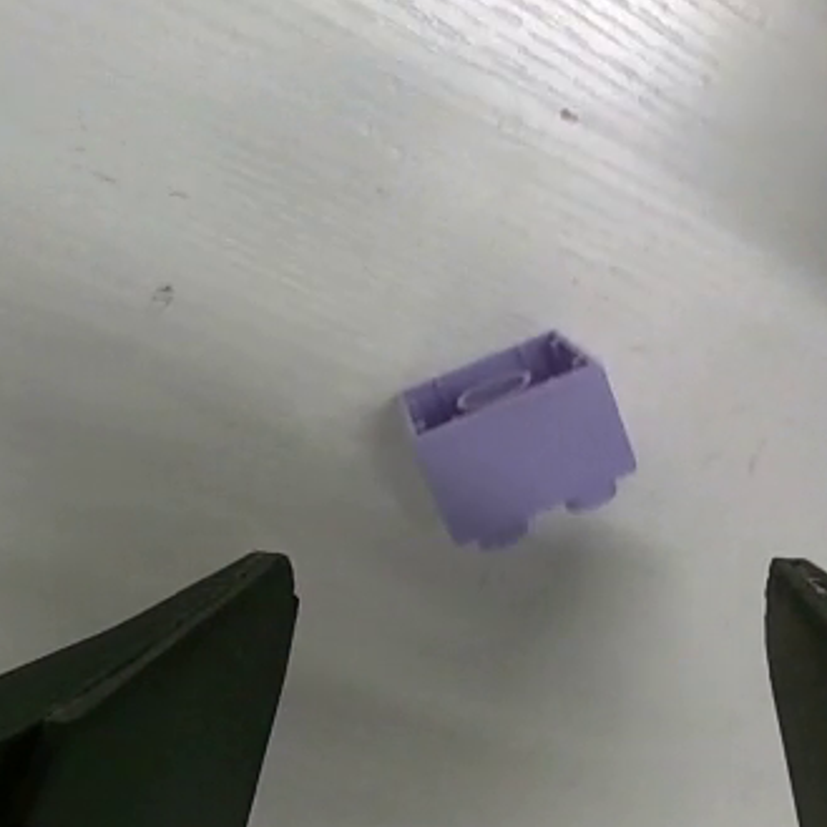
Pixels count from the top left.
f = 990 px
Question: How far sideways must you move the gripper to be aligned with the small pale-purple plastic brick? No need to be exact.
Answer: left: 1 millimeter

